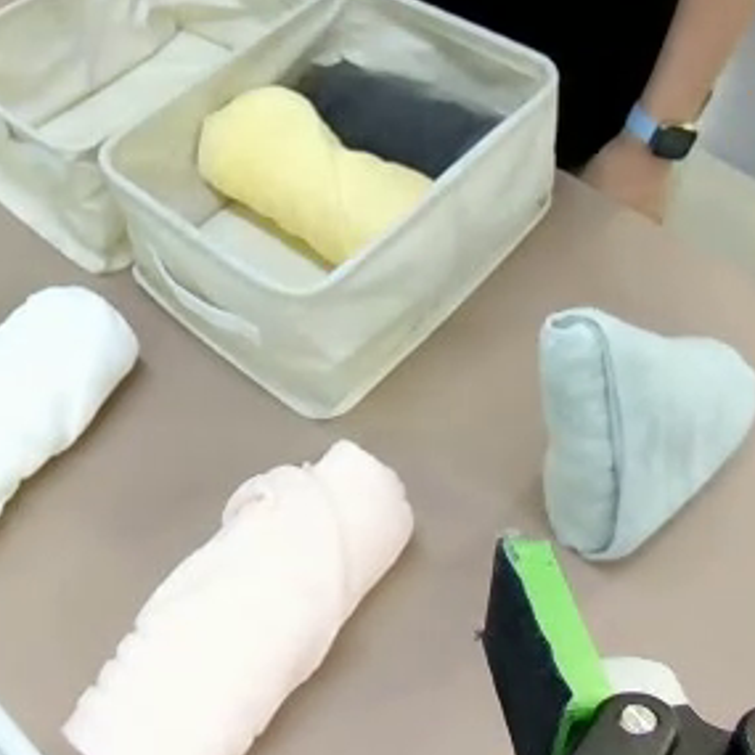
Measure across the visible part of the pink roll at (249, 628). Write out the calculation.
Real span ≈ 9.8 cm
Edge pixels: (176, 570), (311, 677)
Apparent span = √((311 − 176)² + (677 − 570)²) = 172 px
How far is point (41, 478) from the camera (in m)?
0.664
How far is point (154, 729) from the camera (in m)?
0.473
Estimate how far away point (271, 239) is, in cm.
76.8
